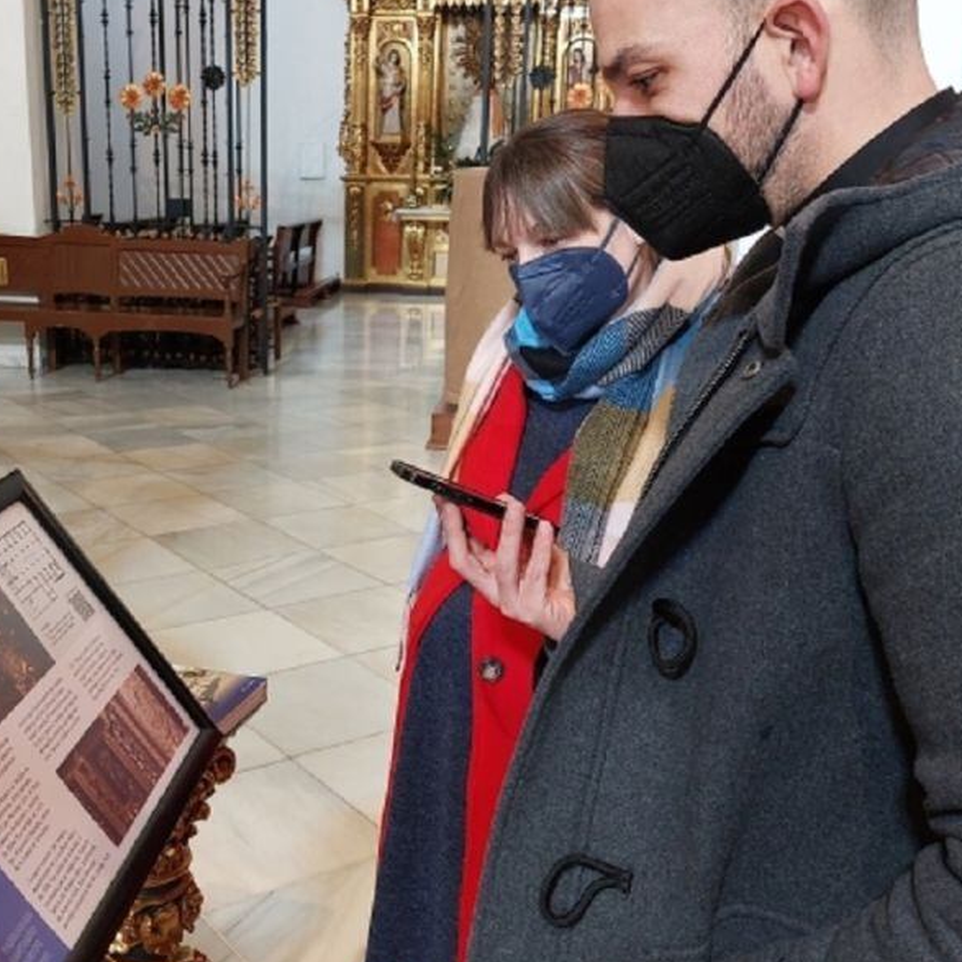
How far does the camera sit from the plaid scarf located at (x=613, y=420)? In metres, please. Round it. Roughly 1.49 metres.
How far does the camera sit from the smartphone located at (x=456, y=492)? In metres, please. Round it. Roughly 1.35 metres.
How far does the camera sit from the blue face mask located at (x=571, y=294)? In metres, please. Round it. Roughly 1.51 metres.
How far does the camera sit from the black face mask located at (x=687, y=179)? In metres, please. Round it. Roughly 1.10 metres.
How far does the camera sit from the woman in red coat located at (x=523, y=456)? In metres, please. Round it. Roughly 1.58 metres.
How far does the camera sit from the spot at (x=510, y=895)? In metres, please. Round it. Roughly 1.06 metres.
